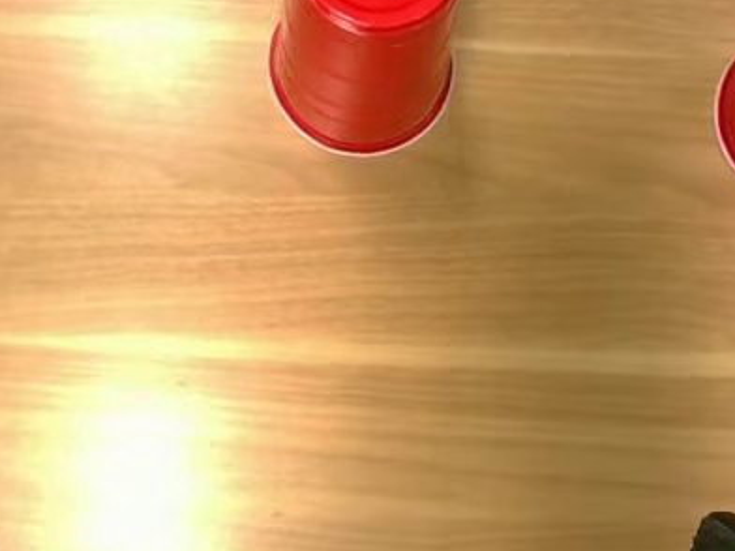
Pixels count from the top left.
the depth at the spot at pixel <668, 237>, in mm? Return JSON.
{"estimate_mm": 390}
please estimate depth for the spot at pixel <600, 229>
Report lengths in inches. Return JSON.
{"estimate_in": 15.3}
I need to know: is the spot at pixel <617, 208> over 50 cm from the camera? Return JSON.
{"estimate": false}
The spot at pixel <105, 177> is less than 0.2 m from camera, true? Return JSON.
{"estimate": false}
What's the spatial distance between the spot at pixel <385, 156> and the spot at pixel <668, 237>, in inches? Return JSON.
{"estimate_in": 6.0}
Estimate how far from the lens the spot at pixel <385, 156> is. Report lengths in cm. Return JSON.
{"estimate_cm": 38.3}
